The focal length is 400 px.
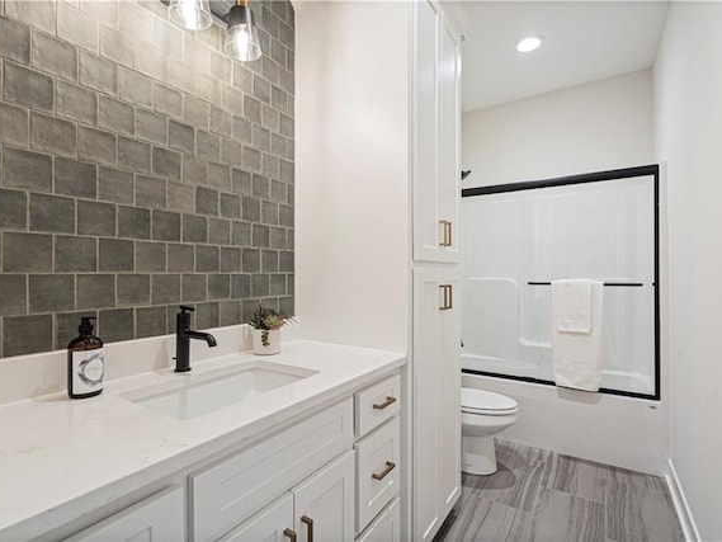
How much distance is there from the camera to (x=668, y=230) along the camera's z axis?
7.36ft

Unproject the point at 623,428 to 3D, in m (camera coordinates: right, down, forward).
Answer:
(1.53, 0.92, 2.33)

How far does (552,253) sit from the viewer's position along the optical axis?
2817mm

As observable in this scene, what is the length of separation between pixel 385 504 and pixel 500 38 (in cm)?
256

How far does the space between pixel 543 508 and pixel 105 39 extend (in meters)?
2.53

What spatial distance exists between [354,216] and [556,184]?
1.83 m

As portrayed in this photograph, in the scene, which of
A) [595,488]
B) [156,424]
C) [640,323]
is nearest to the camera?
[156,424]

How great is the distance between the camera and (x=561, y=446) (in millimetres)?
2500

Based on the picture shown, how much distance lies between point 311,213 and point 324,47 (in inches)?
27.5

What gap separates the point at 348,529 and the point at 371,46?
64.9 inches

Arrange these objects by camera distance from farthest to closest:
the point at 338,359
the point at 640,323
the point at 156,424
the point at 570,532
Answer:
the point at 640,323 → the point at 570,532 → the point at 338,359 → the point at 156,424

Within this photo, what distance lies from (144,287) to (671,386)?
8.49ft

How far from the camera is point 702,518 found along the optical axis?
154 centimetres

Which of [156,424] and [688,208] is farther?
[688,208]

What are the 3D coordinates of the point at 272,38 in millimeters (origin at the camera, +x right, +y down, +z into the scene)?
(-368, -960, 1626)

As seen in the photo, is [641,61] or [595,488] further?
[641,61]

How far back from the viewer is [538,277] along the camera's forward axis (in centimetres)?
286

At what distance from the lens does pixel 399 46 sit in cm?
146

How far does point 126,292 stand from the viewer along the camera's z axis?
1120mm

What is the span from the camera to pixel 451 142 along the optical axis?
1.81 meters

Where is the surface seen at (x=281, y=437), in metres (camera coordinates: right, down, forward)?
(-0.18, 0.38, 0.89)

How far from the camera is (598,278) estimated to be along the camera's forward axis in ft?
8.64

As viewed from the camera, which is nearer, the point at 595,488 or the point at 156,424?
the point at 156,424
